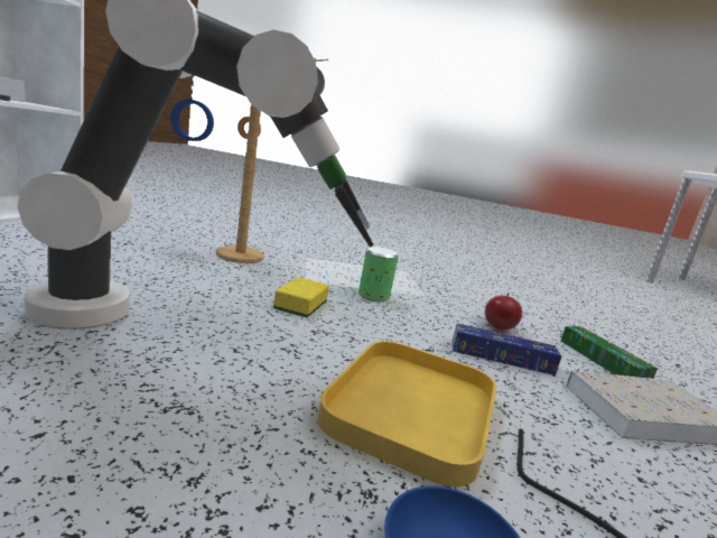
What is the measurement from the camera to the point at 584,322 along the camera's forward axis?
43.12 inches

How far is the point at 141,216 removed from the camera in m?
1.342

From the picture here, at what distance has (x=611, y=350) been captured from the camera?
0.824m

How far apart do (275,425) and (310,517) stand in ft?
0.429

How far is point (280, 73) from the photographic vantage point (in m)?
0.560

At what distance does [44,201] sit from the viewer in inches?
22.54

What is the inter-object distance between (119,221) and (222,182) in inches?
75.54

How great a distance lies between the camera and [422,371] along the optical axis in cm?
67.9

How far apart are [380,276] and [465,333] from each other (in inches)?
9.74

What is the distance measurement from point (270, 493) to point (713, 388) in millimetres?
874

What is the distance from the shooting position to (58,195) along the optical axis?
1.879ft

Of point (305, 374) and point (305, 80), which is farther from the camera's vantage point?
point (305, 374)

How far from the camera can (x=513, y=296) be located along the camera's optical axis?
3.980 feet

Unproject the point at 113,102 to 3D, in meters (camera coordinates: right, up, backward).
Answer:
(-0.320, 0.218, -0.565)

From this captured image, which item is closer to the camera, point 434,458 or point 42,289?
point 434,458

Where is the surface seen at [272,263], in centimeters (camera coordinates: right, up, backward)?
(-21.9, 1.3, -110.5)

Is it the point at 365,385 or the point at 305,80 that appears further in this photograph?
the point at 365,385

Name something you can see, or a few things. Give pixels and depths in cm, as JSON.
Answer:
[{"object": "box", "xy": [506, 349], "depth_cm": 76.0}, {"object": "sponge", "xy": [300, 297], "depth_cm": 80.3}, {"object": "tray", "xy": [412, 411], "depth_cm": 56.6}]
